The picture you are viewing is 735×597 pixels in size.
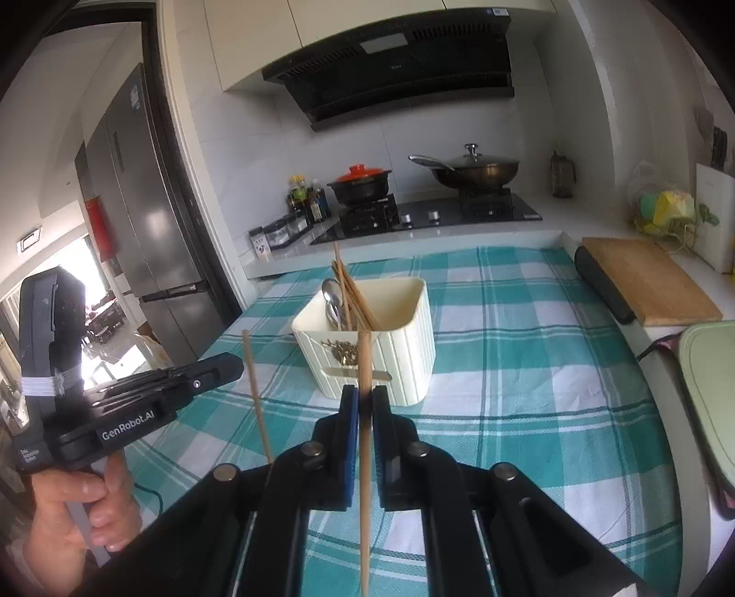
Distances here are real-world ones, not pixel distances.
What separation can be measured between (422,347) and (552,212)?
29.13 inches

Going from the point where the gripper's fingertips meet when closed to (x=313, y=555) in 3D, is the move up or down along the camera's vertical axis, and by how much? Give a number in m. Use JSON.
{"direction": "down", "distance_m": 0.202}

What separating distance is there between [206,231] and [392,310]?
2.474ft

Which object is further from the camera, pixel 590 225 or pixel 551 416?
pixel 590 225

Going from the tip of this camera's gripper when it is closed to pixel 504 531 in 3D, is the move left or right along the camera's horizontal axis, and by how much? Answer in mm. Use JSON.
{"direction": "right", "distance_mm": 32}

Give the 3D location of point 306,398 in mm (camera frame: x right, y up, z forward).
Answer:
(-85, -122, 410)

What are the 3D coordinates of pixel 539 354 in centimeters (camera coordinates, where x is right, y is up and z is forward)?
(25.5, -5.3, 35.1)

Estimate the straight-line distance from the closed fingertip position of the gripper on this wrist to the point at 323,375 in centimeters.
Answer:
24.9

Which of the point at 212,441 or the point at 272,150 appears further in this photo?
the point at 272,150

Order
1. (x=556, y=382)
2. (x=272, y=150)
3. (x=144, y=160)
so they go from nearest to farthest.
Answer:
1. (x=556, y=382)
2. (x=144, y=160)
3. (x=272, y=150)

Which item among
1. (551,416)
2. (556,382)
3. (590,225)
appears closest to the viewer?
(551,416)

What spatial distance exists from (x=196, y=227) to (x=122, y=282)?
1949 millimetres

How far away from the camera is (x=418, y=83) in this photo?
0.786m

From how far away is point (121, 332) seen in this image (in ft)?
11.266

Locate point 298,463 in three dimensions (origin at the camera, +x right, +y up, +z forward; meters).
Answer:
(-0.018, -0.041, 0.071)

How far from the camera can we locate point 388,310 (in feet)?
1.379

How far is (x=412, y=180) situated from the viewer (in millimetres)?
1139

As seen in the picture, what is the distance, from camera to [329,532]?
227mm

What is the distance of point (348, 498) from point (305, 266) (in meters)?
0.845

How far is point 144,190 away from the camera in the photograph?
0.809 m

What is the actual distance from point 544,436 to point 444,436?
0.120m

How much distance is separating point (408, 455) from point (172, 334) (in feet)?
5.433

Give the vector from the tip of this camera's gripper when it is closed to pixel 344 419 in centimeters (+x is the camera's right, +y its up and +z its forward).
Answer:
(-0.8, 0.1, -3.6)

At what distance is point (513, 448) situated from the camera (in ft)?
0.837

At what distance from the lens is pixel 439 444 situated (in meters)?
0.292

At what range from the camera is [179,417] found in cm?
42.7

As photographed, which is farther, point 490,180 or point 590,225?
point 490,180
